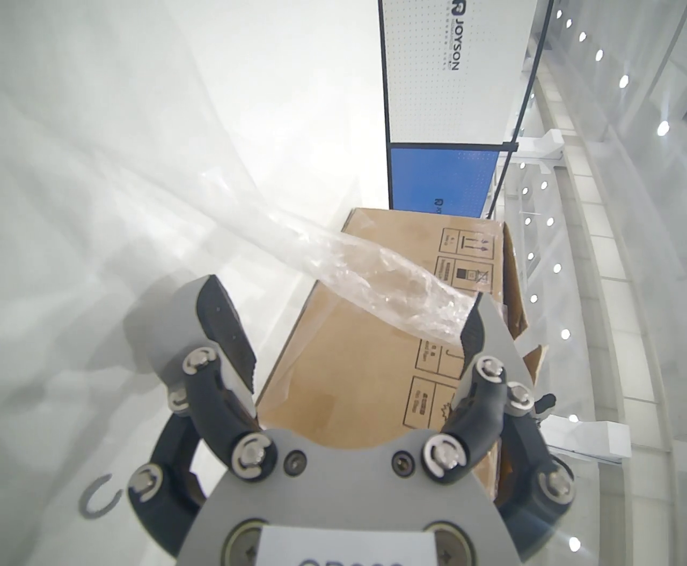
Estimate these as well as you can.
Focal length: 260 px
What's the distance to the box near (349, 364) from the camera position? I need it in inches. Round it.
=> 8 inches.
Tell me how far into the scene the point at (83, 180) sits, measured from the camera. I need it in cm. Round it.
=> 8 centimeters.
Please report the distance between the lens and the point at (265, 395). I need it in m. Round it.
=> 0.20 meters.
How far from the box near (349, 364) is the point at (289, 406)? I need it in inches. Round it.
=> 2 inches.
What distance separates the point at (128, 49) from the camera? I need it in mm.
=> 79 millimeters.
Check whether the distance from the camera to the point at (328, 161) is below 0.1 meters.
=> No.
